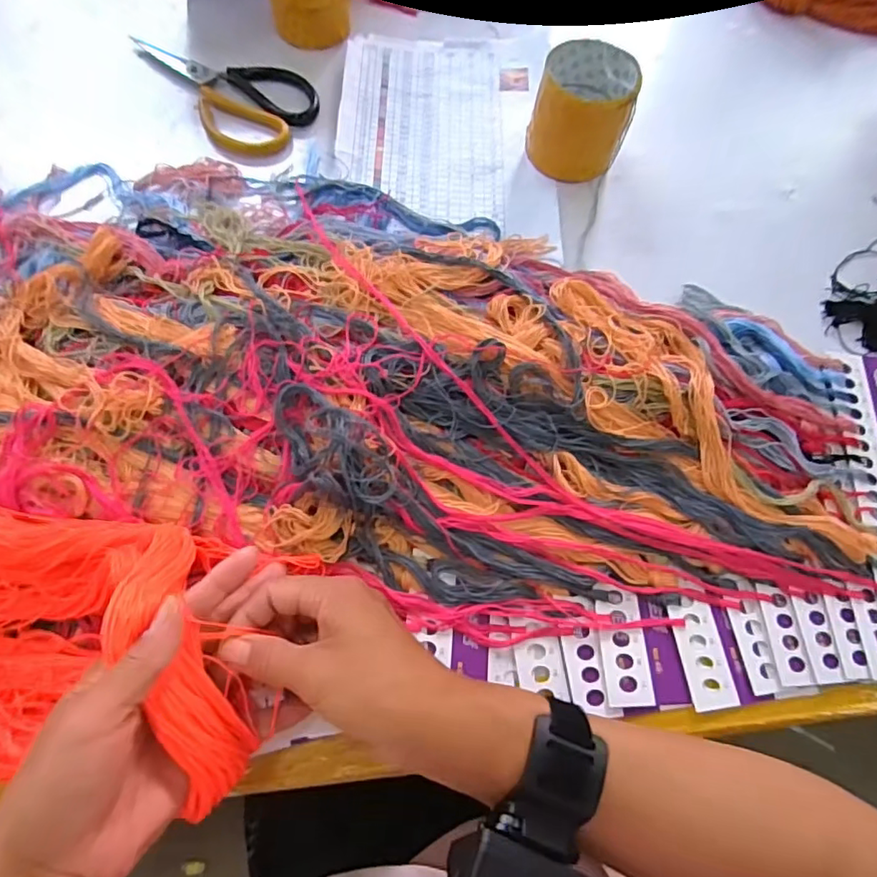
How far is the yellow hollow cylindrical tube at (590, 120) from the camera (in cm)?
50.2
